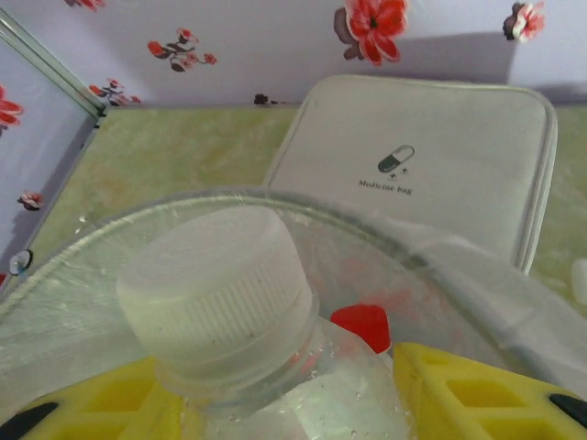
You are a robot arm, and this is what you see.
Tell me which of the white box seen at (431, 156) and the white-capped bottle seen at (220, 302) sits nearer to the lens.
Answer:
white-capped bottle
